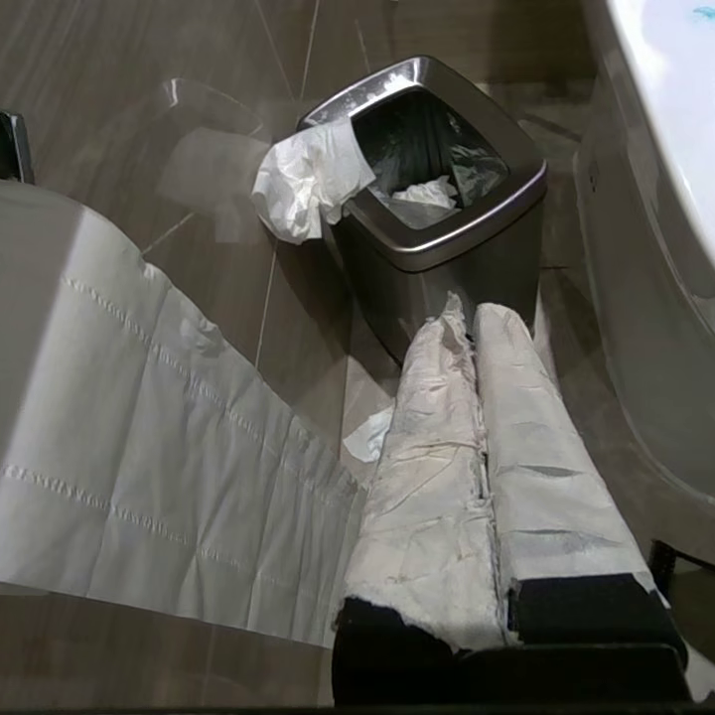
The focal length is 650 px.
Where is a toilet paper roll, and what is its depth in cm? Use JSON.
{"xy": [60, 450], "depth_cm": 16.0}
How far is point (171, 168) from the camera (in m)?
0.417
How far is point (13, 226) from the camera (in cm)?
16.6
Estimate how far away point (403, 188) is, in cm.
78.8
